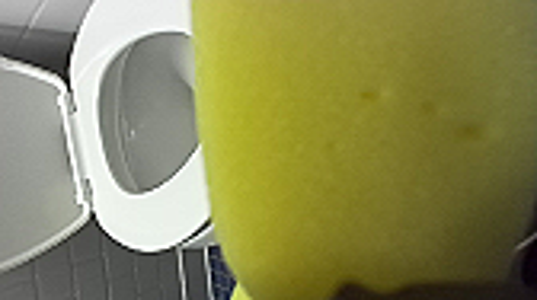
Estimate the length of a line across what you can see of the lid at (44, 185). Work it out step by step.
Physical span ≈ 32.3 cm
Endpoints: (44, 71), (44, 250)
Span in pixels = 250 - 71 = 179 px
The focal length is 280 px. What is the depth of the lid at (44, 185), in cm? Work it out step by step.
Distance = focal length · physical span / span in pixels = 280 · 32.3 / 179 = 50.5 cm
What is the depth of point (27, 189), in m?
0.481
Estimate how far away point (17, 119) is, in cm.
49.1
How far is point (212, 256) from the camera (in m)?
1.035
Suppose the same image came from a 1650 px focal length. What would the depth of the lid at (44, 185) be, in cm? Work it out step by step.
Distance = focal length · physical span / span in pixels = 1650 · 32.3 / 179 = 297.7 cm
